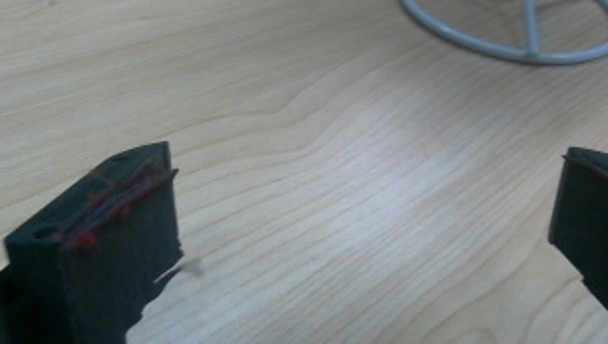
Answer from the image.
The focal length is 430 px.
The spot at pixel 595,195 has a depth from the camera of 8 centimeters.
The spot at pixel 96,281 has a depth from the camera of 7 centimeters.
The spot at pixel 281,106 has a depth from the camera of 19 centimeters.
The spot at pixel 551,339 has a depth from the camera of 12 centimeters.
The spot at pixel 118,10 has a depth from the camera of 25 centimeters.
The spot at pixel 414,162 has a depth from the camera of 17 centimeters.
